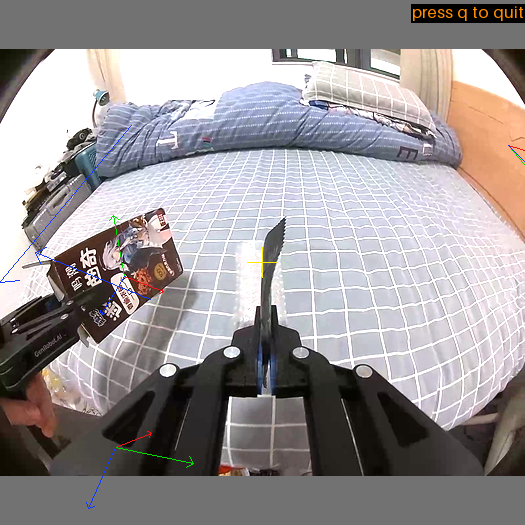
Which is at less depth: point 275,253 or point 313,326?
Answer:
Point 275,253.
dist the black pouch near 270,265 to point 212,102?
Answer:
~38 inches.
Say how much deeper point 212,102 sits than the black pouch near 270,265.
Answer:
~23 inches.
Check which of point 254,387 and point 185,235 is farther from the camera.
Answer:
Point 185,235.
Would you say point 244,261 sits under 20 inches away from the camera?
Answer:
Yep.
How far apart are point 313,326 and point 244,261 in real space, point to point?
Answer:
~5 inches.
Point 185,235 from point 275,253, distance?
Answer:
~14 inches.
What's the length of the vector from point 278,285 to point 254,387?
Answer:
~10 inches.
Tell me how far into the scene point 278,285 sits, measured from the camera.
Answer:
~12 inches.
